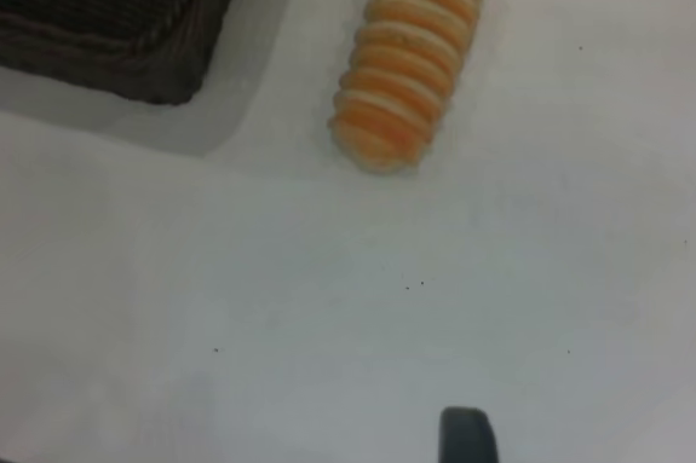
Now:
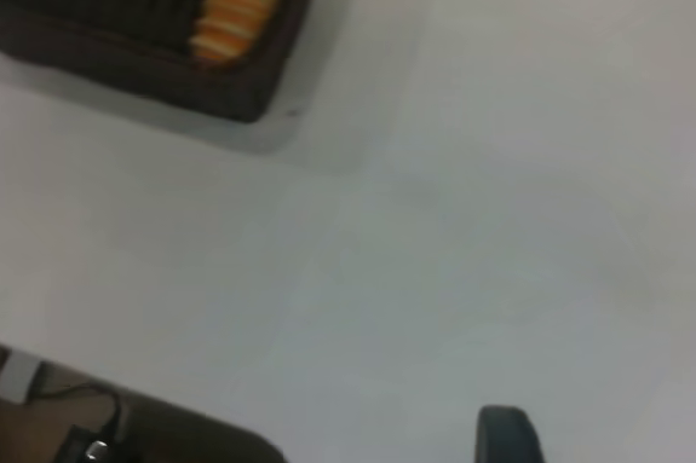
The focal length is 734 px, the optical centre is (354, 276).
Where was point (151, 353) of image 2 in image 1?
[7, 402]
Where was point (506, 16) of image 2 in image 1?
out of view
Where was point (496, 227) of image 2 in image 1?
[440, 213]
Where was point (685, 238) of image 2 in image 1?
[673, 215]
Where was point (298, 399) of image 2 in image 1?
[198, 451]
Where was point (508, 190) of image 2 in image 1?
[453, 164]
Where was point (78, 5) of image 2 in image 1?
out of view
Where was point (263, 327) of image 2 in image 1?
[149, 359]
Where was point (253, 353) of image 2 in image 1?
[138, 394]
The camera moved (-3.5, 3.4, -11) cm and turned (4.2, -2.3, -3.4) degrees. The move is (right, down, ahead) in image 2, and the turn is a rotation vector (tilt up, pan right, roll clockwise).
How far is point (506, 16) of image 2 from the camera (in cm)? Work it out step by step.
In image 1: out of view, so can't triangulate
Depth ≈ 59.7 cm
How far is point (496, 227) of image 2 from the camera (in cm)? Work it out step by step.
In image 1: (440, 213)
Lens distortion: small
Corrected for the turn = (440, 213) rotated by (-4.2, 2.3, 3.4) degrees = (472, 273)
Shift in y = 273 − 227 = 46 px
Pixels from centre = 273 − 276 = -3 px
Depth = (focal length × move down − pixels from centre × move ahead) ÷ shift = (734 × 3.4 − (-3) × (-11)) ÷ 46 = (2495.6 − 33) ÷ 46 = 2462.6 ÷ 46 = 53.5 cm
